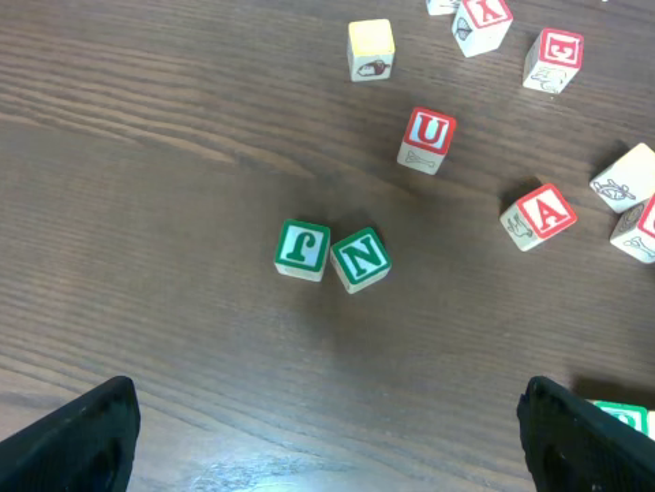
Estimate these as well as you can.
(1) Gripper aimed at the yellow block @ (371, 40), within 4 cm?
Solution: No.
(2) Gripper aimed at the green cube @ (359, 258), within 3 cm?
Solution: No.
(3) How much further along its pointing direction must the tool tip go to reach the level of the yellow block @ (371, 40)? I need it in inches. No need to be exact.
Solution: 11 in.
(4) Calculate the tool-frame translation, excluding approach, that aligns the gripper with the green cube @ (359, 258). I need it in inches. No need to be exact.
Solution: Right 1 in, down 2 in.
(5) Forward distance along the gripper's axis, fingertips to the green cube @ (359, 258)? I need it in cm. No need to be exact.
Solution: 17 cm.
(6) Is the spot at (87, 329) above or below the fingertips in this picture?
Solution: Above.
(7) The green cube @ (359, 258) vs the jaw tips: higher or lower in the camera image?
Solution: Higher.
